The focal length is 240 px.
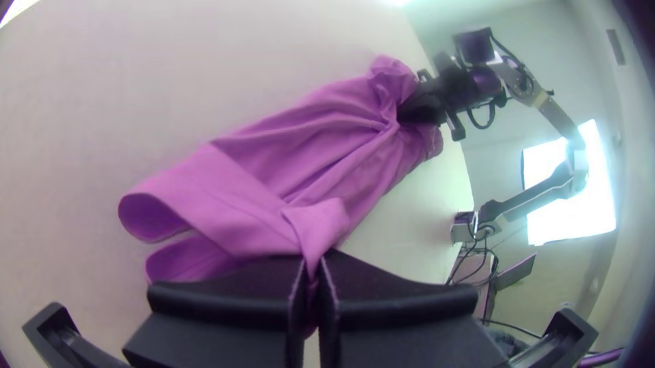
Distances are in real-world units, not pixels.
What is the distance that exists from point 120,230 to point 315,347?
23.0cm

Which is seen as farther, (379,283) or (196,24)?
(196,24)

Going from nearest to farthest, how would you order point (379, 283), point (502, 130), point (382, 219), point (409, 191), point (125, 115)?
point (379, 283)
point (125, 115)
point (382, 219)
point (409, 191)
point (502, 130)

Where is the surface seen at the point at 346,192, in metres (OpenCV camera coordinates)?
(0.037, 0.004, 0.247)

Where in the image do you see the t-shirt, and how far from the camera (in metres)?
[259,163], 0.197 metres

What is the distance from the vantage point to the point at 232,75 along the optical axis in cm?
20.1

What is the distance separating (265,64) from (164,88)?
11.3 cm

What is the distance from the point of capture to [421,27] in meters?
1.18

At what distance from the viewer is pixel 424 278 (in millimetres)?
400

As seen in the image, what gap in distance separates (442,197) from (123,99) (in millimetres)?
590

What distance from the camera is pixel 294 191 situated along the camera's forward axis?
210mm

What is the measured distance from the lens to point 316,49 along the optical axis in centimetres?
28.0

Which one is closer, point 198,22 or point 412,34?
point 198,22

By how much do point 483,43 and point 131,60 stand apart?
1.402ft

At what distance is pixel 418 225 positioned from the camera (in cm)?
39.5

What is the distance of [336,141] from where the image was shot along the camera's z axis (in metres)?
0.26

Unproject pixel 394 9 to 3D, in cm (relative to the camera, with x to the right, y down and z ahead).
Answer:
(24.4, -52.8, 51.4)

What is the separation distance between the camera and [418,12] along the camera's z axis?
0.98m
